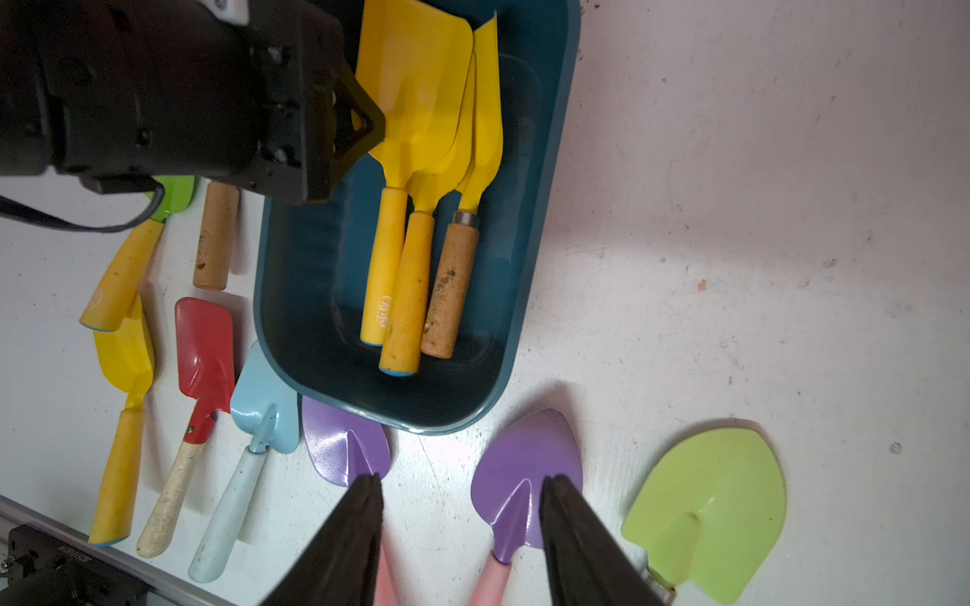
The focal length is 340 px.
closer object to fingertips the narrow all-yellow shovel at (126, 354) vs the lime-green shovel at (705, 518): The lime-green shovel
left or right from the fingertips to the yellow plastic shovel at (442, 320): Left
the yellow plastic shovel at (442, 320) forward separation from the fingertips along the approach axis: 13.3 centimeters
